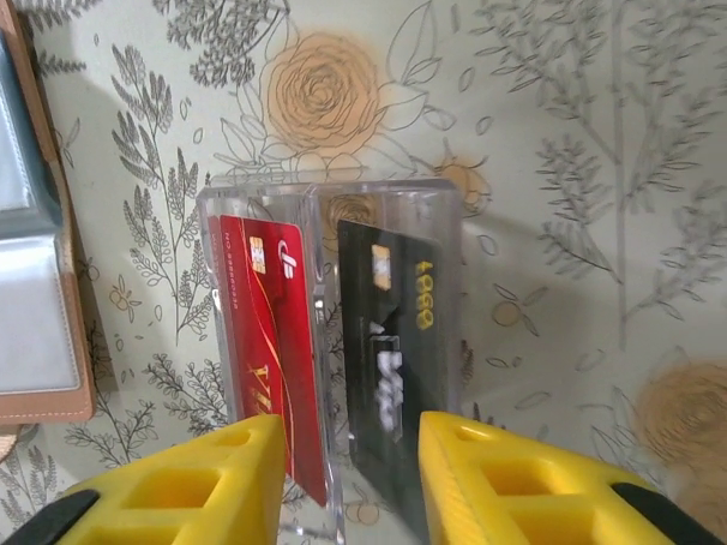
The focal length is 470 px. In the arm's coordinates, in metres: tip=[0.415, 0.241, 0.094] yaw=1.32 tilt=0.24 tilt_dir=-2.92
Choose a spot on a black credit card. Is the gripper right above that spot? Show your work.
Black credit card: at (397, 341)
Where the gripper would land: (366, 349)
Error right in the image ≈ 0.009 m
Error up in the image ≈ 0.006 m
Image right, in the arm's axes = (cos(yaw), sin(yaw)) = (cos(1.32), sin(1.32)) = (0.248, 0.969)
Image up, in the arm's axes = (-sin(yaw), cos(yaw)) = (-0.969, 0.248)
Move = error right * image right + error up * image up = 0.009 * (0.248, 0.969) + 0.006 * (-0.969, 0.248) = (-0.004, 0.010) m
New position = tip + move = (0.415, 0.241) + (-0.004, 0.010) = (0.411, 0.251) m
Distance to move = sqrt((-0.004)^2 + 0.010^2) = 0.011 m
Lined up (within 0.02 m)? 0.011 < 0.02, so yes
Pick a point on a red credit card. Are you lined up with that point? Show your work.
Red credit card: at (265, 329)
Where the gripper would land: (366, 349)
Error right in the image ≈ -0.032 m
Error up in the image ≈ 0.001 m
Image right, in the arm's axes = (cos(yaw), sin(yaw)) = (cos(1.32), sin(1.32)) = (0.248, 0.969)
Image up, in the arm's axes = (-sin(yaw), cos(yaw)) = (-0.969, 0.248)
Move = error right * image right + error up * image up = -0.032 * (0.248, 0.969) + 0.001 * (-0.969, 0.248) = (-0.009, -0.031) m
New position = tip + move = (0.415, 0.241) + (-0.009, -0.031) = (0.406, 0.210) m
Distance to move = sqrt((-0.009)^2 + (-0.031)^2) = 0.032 m
Lined up (within 0.02 m)? 0.032 >= 0.02, so no
